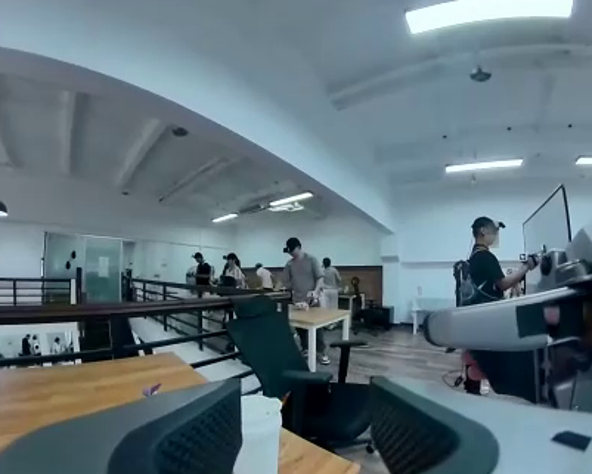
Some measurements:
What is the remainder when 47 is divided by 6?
The remainder is 5.
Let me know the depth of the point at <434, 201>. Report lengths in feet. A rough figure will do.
It's roughly 14 feet from the lens.
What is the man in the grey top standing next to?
He is standing next to a light wooden table.
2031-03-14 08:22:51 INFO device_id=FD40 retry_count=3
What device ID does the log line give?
The device ID in the log line is FD40.
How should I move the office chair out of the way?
Hold its backrest and roll it slowly.
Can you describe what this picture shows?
It shows a bright, white-walled workspace with a black railing, wooden tables, dark office chairs and several people standing, some of them wearing caps.
